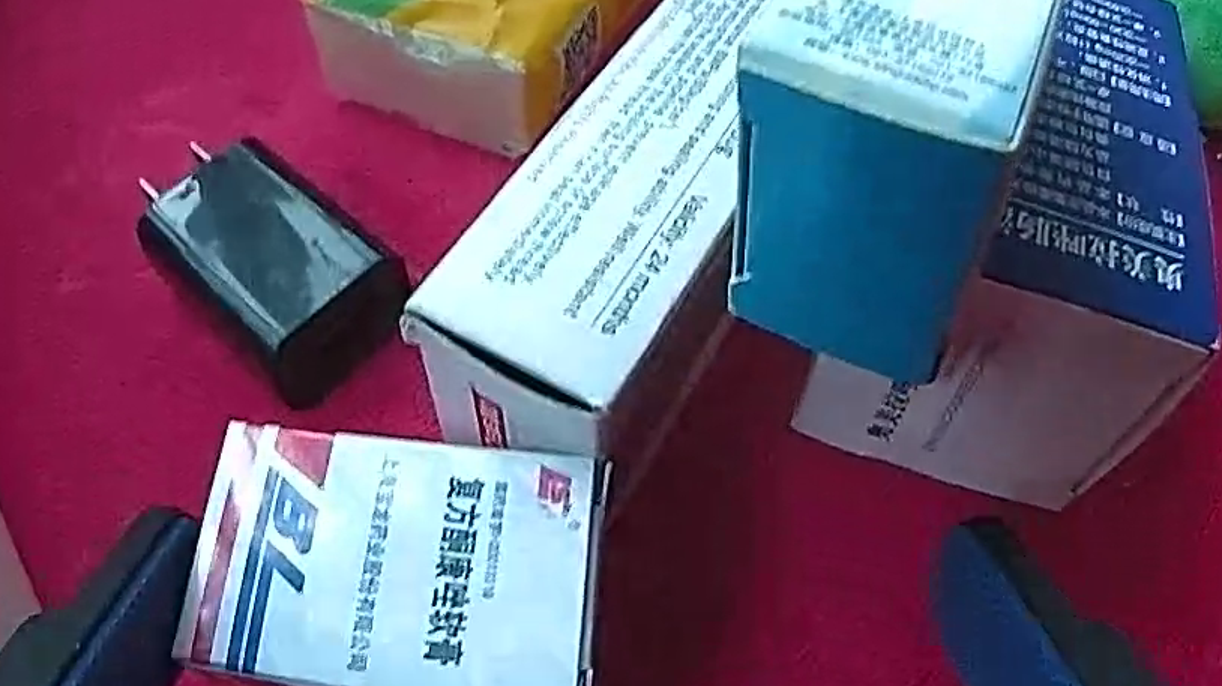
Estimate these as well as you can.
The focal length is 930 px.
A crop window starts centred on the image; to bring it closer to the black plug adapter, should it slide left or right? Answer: Left.
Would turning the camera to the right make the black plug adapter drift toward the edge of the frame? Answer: Yes.
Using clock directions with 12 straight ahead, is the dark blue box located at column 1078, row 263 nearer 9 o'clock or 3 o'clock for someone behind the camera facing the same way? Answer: 3 o'clock.
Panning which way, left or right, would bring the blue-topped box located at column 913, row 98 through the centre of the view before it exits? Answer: Right.
